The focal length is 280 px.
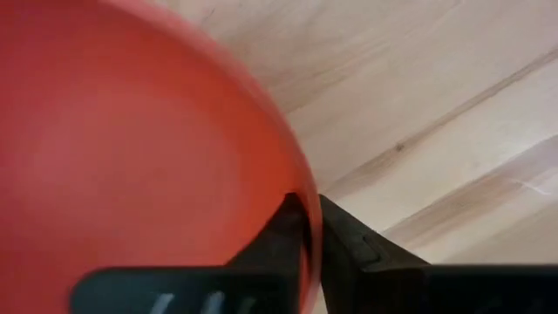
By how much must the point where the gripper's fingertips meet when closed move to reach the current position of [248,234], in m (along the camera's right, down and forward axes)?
(-0.027, 0.018, 0.030)

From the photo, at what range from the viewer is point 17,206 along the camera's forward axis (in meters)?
0.135

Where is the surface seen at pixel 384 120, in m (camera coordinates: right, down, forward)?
(0.052, -0.020, 0.143)

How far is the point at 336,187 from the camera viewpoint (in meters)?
0.155

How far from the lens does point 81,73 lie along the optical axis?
11.6cm

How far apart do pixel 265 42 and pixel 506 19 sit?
11.2cm

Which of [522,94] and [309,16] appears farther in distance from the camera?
[522,94]

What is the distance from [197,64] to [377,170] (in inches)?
4.11

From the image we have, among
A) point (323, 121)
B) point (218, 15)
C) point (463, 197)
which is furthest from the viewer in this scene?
point (463, 197)

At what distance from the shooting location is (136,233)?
14.8cm

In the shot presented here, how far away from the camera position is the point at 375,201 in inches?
6.32

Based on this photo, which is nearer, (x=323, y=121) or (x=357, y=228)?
(x=357, y=228)

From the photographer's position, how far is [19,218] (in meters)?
0.136

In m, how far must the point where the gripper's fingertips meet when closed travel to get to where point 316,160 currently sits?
0.043

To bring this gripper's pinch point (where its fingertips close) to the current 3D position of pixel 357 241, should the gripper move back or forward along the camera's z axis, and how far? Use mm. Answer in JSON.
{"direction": "back", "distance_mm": 42}

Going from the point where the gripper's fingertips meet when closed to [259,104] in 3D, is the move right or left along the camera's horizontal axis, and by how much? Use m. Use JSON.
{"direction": "left", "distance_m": 0.020}

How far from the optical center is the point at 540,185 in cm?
16.8

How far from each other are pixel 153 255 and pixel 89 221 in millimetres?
37

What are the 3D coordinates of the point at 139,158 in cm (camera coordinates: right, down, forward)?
(-6.8, -0.1, 13.5)

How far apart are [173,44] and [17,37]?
5.8 centimetres

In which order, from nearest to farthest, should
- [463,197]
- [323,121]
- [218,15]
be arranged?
[218,15] < [323,121] < [463,197]

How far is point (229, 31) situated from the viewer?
0.120m

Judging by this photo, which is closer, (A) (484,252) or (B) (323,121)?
(B) (323,121)

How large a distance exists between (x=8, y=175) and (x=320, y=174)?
0.149 m

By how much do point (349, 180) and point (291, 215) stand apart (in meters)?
0.078

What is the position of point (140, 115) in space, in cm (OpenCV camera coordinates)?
(-6.3, -2.0, 12.7)

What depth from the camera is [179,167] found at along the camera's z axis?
137 mm
